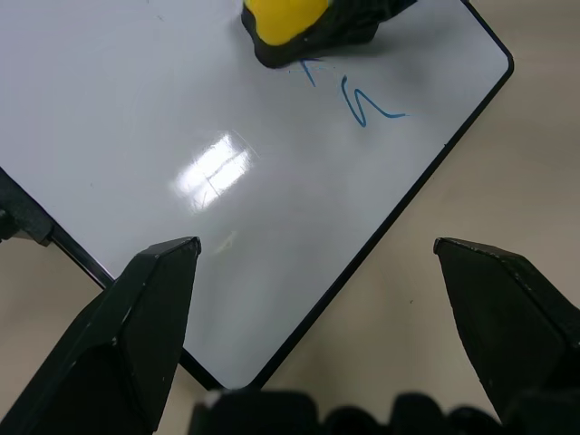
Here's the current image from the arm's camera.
distance from the spot at (306,274) to the drawings at (363,101)? (in inches) Use a full sentence.

Between the spot at (306,274) and the drawings at (363,101), the distance is 3.8 in.

Say whether the spot at (369,92) is located less than 4 in from the camera that shot this.

No.

Where along the depth axis is the drawings at (363,101), counting from the camera? (in inches) Use a full sentence.

As far as I can tell, the drawings at (363,101) are 7.3 in from the camera.

